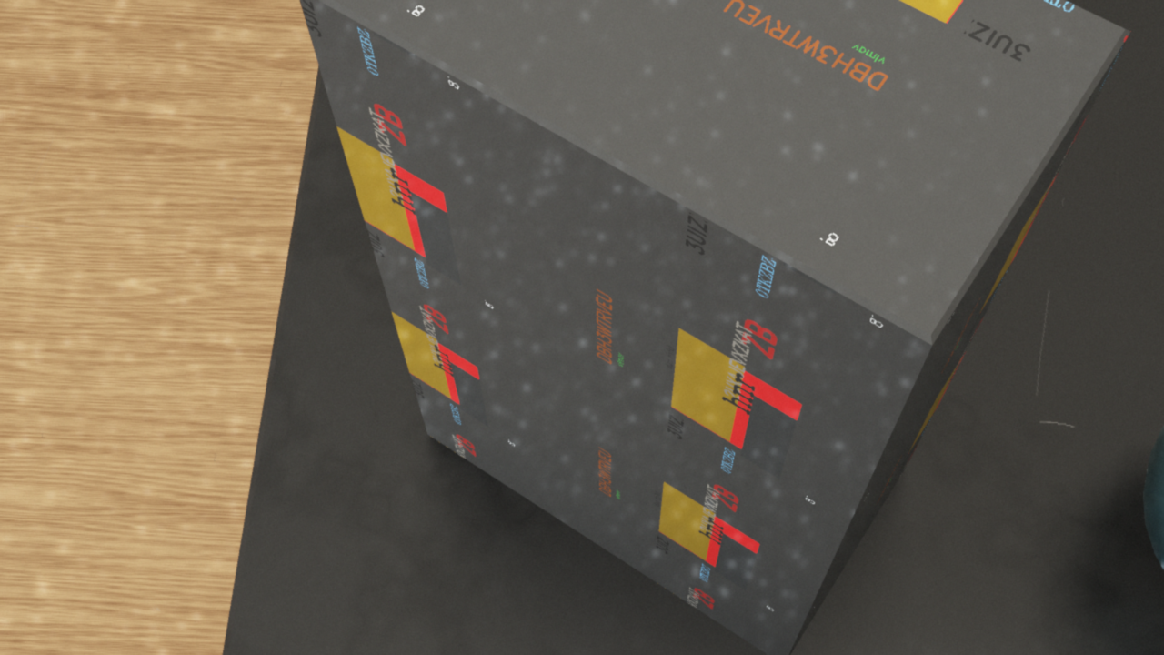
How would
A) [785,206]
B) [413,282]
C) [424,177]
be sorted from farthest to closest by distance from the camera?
[413,282] → [424,177] → [785,206]

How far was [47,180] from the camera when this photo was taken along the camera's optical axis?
1375 millimetres

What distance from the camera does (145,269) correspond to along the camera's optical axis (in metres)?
1.329

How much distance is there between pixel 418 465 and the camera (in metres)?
0.361

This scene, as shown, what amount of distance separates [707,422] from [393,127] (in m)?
0.073

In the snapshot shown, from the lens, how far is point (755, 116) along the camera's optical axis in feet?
0.647

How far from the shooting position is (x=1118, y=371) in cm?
36.9

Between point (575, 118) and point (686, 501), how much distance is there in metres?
0.111

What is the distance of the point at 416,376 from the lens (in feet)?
1.078

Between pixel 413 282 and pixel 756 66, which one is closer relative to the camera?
pixel 756 66

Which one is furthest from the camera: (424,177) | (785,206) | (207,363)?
(207,363)

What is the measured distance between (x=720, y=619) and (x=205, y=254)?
42.43 inches

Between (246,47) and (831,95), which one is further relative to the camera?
(246,47)

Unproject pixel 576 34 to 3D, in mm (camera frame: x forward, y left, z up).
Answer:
(204, 1, 42)

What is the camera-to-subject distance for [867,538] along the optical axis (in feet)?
1.149

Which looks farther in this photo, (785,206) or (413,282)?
(413,282)

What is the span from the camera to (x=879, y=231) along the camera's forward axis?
0.620ft

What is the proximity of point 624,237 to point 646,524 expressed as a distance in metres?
0.118

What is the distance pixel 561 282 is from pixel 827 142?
0.058 metres

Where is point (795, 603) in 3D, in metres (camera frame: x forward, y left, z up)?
(0.296, -0.044, -0.057)

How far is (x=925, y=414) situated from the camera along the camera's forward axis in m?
0.284

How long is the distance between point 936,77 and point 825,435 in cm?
5.7

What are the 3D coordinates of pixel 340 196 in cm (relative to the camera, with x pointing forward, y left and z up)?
(39.6, 6.7, 3.6)
